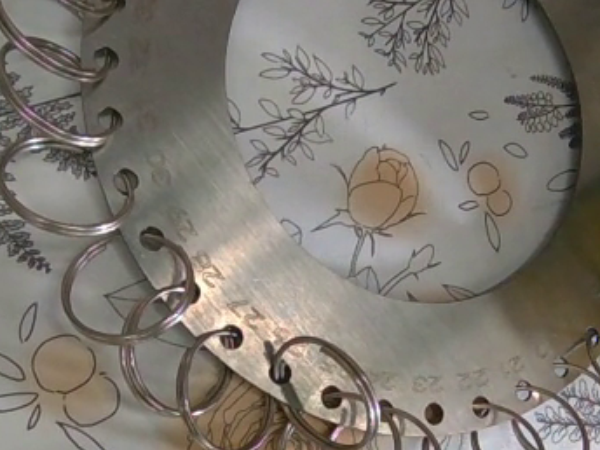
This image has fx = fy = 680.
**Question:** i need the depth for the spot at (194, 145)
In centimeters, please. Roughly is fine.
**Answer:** 13

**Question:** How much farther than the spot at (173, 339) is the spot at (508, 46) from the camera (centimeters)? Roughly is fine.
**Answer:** 4

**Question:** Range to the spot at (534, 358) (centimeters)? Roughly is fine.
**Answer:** 15

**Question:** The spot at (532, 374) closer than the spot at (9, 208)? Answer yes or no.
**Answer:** no

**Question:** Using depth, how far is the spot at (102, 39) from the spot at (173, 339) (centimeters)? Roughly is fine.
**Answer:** 6

